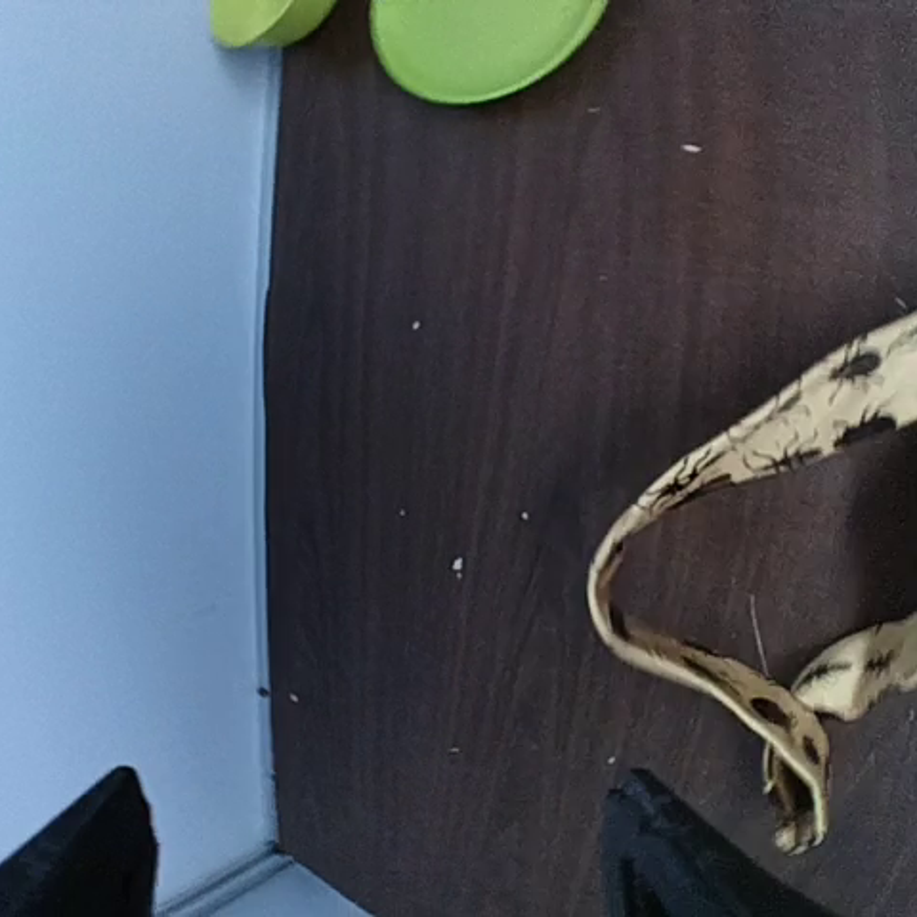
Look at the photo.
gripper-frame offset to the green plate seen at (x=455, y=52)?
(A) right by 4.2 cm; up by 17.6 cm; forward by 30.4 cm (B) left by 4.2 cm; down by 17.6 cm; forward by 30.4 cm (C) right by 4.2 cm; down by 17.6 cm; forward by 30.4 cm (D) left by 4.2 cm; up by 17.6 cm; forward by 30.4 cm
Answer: (A) right by 4.2 cm; up by 17.6 cm; forward by 30.4 cm
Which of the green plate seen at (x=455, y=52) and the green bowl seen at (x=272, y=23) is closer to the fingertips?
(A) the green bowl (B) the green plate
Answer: (B) the green plate
